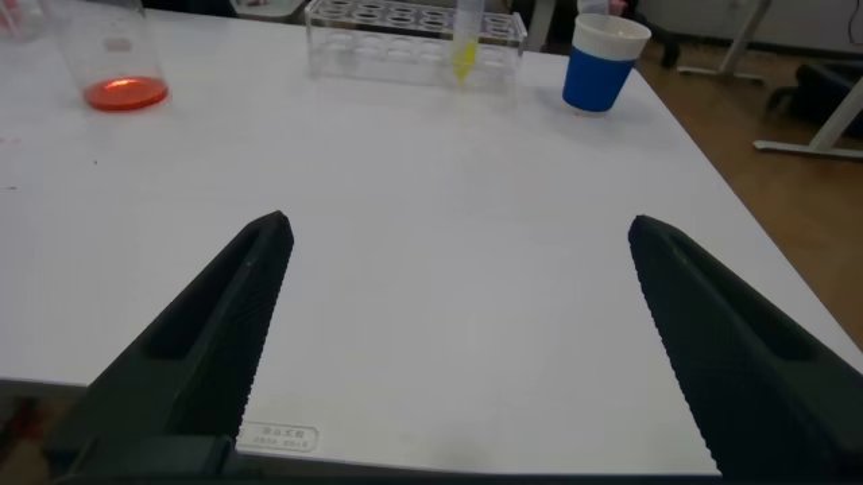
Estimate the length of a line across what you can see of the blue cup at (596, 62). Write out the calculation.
Actual size ≈ 6.3 cm
Endpoints: (570, 58), (630, 69)
Size in the image = sqrt((630 - 570)^2 + (69 - 58)^2) = 61 px
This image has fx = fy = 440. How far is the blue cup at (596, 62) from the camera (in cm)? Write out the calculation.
Distance from the camera = focal length * actual size / size in the image = 440 * 6.3 / 61 = 45.4 cm
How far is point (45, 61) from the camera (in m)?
0.477
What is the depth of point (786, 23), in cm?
308.8
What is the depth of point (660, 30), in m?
2.758
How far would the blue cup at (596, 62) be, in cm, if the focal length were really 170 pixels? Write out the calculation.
Distance from the camera = focal length * actual size / size in the image = 170 * 6.3 / 61 = 17.6 cm
